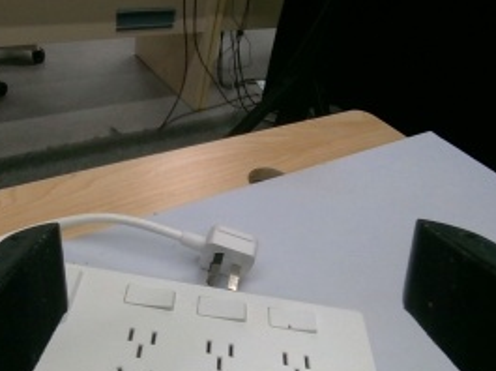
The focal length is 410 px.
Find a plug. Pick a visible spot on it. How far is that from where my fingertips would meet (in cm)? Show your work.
Where the fingertips would meet: pixel (226, 244), depth ≈ 11.4 cm
Plug: pixel (227, 253), depth ≈ 27.8 cm
Ahead = object depth - fingertip depth = 27.8 - 11.4 = 16.4 cm
Right of the fingertips ≈ 1.5 cm
Down from the fingertips ≈ 1.7 cm
Straight-line distance = √(ahead² + right² + down²) = √(16.4² + 1.5² + 1.7²) = 16.6 cm
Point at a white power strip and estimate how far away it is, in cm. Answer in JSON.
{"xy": [180, 362], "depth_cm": 22.0}
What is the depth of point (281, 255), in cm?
32.3
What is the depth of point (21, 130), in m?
1.49
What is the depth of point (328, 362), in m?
0.23
